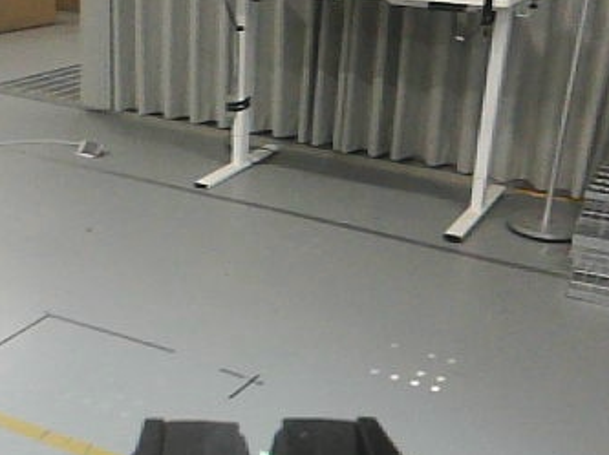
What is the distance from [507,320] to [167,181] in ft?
5.025

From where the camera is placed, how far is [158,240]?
2989mm

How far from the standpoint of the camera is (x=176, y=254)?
288.5 centimetres

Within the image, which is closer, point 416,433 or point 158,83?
point 416,433

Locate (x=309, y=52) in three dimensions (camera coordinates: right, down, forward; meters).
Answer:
(0.022, -0.752, 3.892)

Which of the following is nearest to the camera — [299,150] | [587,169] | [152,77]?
[587,169]

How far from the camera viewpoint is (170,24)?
4.202 meters

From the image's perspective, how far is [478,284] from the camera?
9.264 ft

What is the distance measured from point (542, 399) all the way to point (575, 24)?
69.69 inches

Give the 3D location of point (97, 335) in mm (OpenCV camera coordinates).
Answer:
(-545, 286, 2354)

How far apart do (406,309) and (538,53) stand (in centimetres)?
143.0

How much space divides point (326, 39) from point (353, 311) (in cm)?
164.4

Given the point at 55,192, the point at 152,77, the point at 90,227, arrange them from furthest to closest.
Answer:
the point at 152,77
the point at 55,192
the point at 90,227

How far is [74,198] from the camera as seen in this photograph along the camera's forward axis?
3311 mm

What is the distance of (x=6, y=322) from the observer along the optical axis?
7.825ft

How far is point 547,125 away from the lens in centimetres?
361.6

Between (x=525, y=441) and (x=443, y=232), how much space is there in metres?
1.223

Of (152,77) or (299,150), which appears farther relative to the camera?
(152,77)

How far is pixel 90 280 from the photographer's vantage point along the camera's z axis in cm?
265.9

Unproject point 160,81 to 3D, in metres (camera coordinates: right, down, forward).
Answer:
(-0.693, -0.702, 4.318)

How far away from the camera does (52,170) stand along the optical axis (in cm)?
358.3

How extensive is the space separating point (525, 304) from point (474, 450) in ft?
2.683

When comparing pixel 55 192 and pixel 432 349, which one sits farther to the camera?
pixel 55 192
